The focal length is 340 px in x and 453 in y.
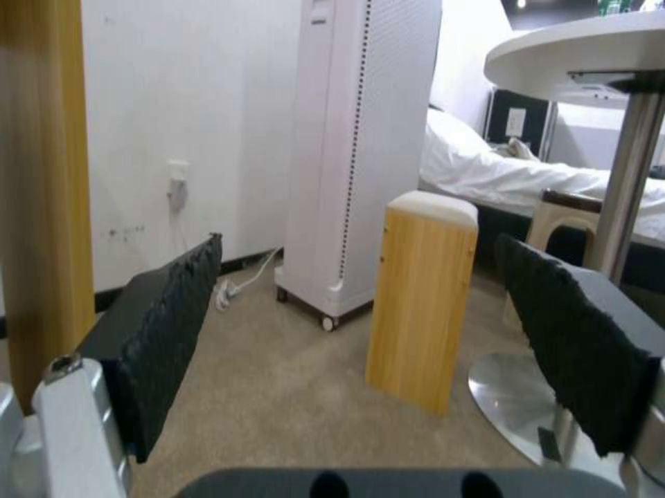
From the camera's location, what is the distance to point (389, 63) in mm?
1112

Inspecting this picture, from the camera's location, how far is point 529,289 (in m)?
0.106

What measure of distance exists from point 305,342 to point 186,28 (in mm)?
939

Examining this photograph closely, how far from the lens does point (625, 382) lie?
75 millimetres

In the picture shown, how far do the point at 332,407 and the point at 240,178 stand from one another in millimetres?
917

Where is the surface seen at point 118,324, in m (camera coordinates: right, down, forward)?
(-0.051, 0.014, 0.079)

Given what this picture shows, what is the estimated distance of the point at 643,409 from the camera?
2.88 inches

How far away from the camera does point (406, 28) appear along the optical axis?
3.751 feet

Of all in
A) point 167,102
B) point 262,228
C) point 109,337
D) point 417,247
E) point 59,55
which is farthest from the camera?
point 262,228

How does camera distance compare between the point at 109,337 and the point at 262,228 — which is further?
the point at 262,228

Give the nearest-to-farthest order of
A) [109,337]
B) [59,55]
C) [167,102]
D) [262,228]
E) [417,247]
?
[109,337] < [59,55] < [417,247] < [167,102] < [262,228]

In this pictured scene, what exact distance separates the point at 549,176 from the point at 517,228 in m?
0.276

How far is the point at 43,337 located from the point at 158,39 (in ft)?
3.015

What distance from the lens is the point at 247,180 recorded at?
153.5 cm

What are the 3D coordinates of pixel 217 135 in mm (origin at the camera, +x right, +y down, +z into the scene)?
(-476, -343, 1375)

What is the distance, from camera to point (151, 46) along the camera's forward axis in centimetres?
111.9

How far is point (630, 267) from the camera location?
66.89 inches

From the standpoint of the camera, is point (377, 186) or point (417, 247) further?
point (377, 186)

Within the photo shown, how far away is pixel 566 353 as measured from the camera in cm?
9.1

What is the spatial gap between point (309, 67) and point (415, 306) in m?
0.684

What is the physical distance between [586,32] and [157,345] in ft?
2.645

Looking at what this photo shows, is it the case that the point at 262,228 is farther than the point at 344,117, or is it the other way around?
the point at 262,228

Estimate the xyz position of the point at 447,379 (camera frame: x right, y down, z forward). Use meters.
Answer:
(0.302, 0.263, 0.886)
